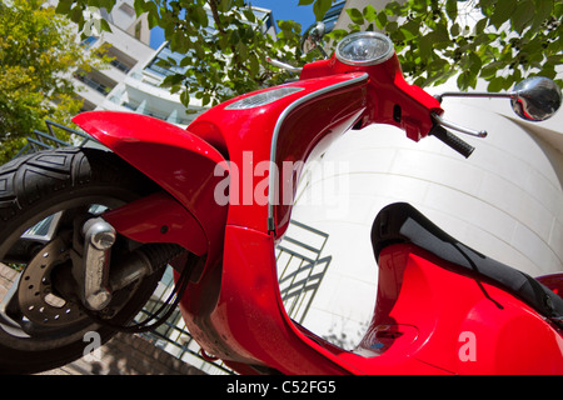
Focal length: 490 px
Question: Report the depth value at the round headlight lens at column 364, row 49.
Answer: 1.297 meters or so.

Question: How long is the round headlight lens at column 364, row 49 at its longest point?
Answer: Roughly 0.150 meters.

